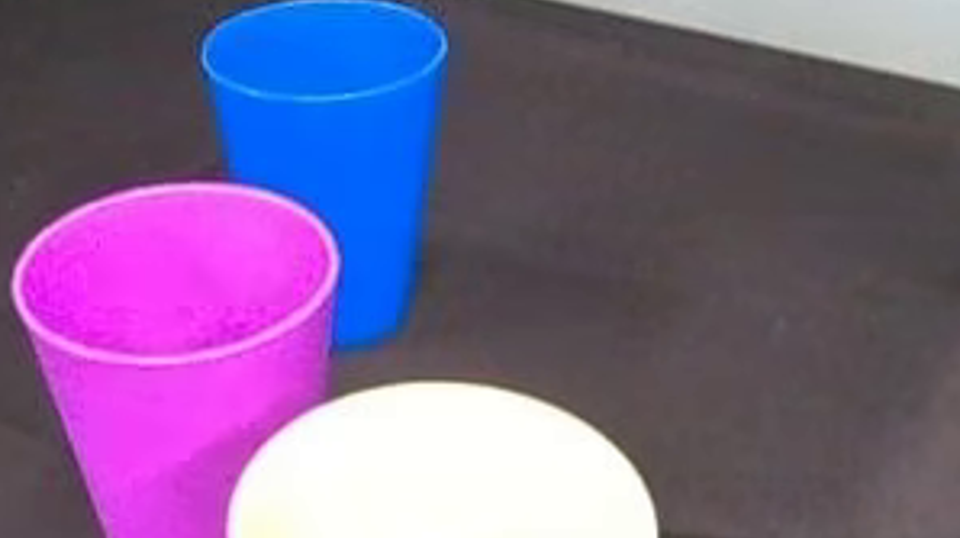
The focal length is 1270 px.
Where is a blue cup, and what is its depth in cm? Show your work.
Location: (346, 133)
Edges: (230, 170), (430, 170)
Size in pixels = 430 - 230 = 200 px
Physical size ≈ 5.2 cm
Depth = focal length · physical size / size in pixels = 1270 · 5.2 / 200 = 33.0 cm
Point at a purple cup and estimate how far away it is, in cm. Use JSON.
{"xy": [175, 304], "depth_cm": 28.5}
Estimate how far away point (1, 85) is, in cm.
50.9
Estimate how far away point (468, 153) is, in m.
0.45
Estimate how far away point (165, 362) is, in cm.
22.2
